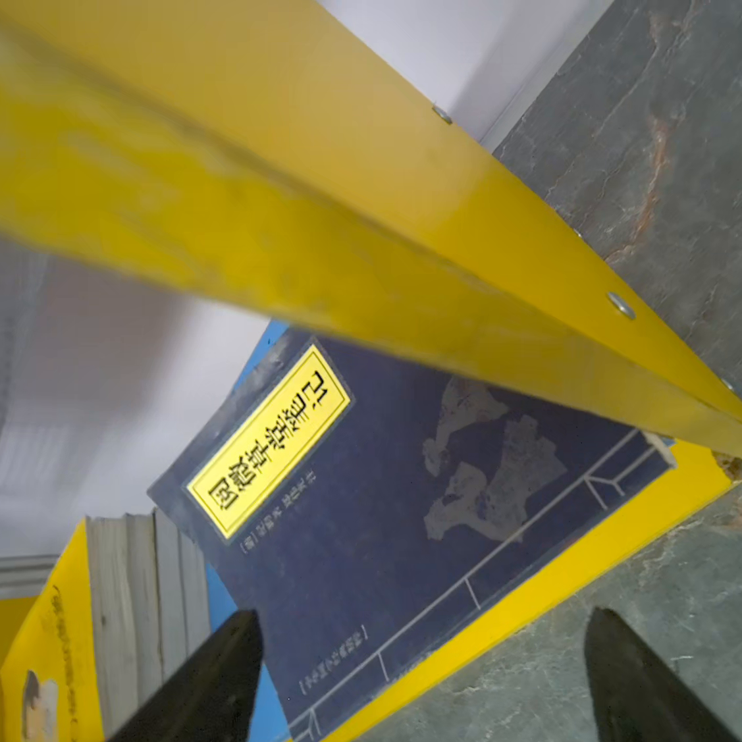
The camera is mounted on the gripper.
> Towing the navy book and the cartoon boy away from the lens together, is the cartoon boy the trailing one?
no
> Suppose the robot spins its wrist half a turn around the camera's viewing axis. Would the cartoon boy then appear left or right of the navy book?
right
> Seen from the camera, does reaching the cartoon boy from its right put the hand between the navy book and the cartoon boy?
yes
> If you rotated this photo by 180 degrees, would the cartoon boy be the lower of the two, compared with the navy book?
no
> If you slide a card upward over the picture from the bottom, which of the cartoon boy or the navy book disappears sooner?
the cartoon boy
> If I tell someone to run a cable straight from the camera to one object, which needs less cable, the navy book or the cartoon boy?
the navy book
